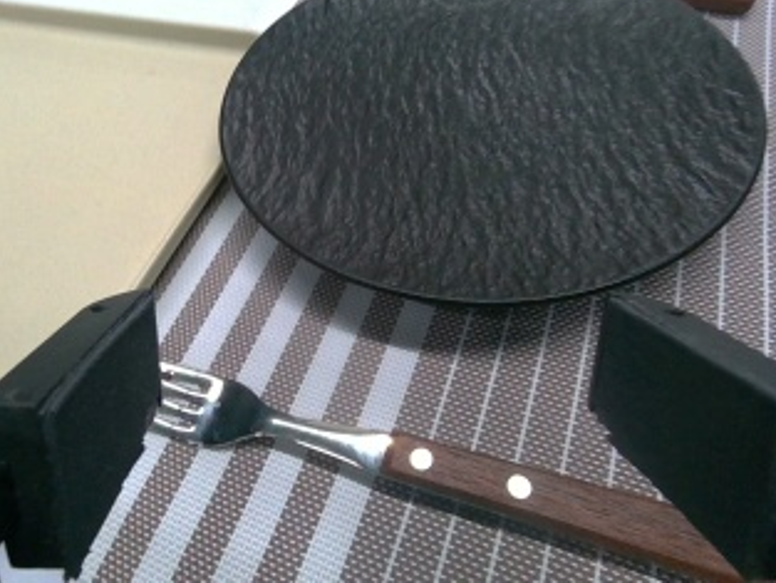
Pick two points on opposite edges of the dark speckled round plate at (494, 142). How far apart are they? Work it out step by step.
True size ≈ 19.6 cm
Opposite edges: (224, 146), (762, 146)
Size in the image = 762 - 224 = 538 px
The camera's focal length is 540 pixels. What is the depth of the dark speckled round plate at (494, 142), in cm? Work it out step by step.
Depth = focal length · true size / size in the image = 540 · 19.6 / 538 = 19.7 cm
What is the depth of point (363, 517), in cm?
15.9
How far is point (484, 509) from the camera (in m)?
0.15
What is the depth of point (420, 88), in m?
0.24
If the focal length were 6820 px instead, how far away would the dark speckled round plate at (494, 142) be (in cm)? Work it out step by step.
Depth = focal length · true size / size in the image = 6820 · 19.6 / 538 = 248.5 cm
